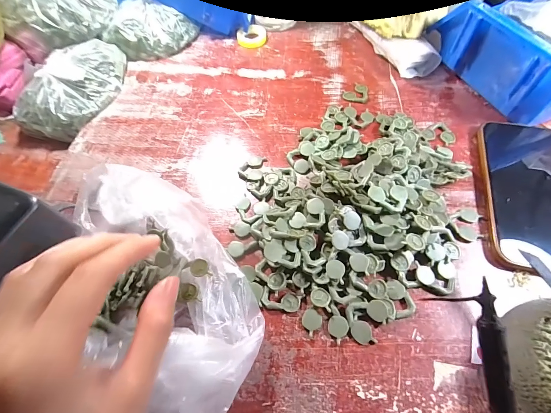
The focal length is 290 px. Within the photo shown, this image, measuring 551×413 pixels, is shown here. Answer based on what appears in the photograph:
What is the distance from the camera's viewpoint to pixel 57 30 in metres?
0.366

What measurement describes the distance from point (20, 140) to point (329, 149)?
0.401 m

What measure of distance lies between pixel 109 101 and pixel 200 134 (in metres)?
0.136

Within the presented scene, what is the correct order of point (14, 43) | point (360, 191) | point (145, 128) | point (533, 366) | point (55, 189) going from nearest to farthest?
point (533, 366)
point (360, 191)
point (55, 189)
point (145, 128)
point (14, 43)

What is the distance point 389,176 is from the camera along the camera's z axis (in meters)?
0.264

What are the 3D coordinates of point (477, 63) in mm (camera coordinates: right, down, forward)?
(234, -166, 332)

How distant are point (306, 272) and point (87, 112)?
12.82 inches

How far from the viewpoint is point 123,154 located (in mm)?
323

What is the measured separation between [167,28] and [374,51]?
28.9cm

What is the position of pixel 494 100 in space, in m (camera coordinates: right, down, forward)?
(0.250, -0.121, 0.328)

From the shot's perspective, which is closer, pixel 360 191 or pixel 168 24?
pixel 360 191

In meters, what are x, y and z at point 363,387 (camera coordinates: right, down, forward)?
(0.062, 0.129, 0.204)

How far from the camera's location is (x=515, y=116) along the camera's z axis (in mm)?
308

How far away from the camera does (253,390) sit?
206mm

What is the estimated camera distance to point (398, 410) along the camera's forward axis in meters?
0.197

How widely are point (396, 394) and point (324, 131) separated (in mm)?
250

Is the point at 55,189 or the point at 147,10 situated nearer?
the point at 55,189

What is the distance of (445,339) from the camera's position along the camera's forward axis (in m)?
0.217

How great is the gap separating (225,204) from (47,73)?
28.6 cm

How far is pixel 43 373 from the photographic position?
0.332 feet

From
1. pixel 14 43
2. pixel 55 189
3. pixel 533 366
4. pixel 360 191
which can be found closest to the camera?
pixel 533 366

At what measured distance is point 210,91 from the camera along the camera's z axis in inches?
14.70

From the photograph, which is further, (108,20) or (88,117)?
(108,20)
